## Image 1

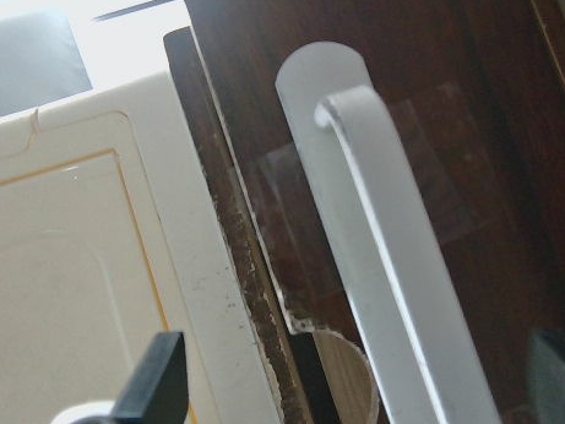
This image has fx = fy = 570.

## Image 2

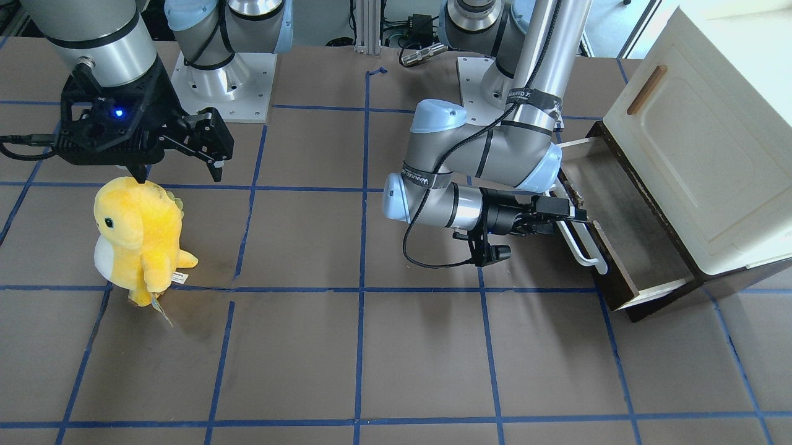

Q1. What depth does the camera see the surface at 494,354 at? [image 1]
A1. 273 millimetres

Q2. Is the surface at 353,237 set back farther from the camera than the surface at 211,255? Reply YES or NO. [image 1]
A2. NO

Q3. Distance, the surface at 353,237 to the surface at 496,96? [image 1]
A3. 160 millimetres

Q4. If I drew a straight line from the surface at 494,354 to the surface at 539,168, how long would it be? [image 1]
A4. 94 millimetres

